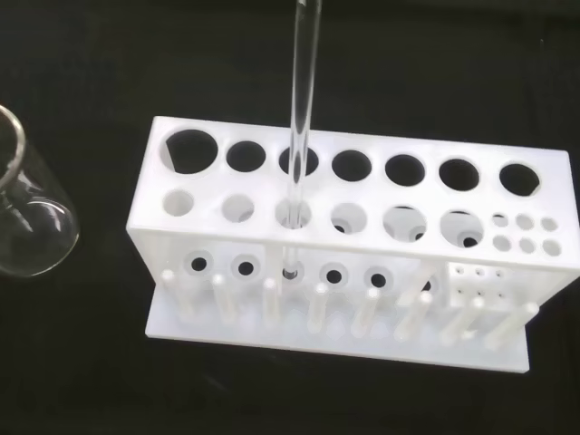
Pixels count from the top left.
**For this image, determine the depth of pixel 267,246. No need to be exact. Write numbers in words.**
Twenty-eight centimetres

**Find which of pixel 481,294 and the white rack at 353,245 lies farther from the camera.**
Pixel 481,294

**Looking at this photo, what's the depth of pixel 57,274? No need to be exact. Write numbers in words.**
Thirty-five centimetres

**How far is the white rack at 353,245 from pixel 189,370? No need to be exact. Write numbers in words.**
Thirteen centimetres

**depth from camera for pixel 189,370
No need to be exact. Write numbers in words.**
Thirty-three centimetres

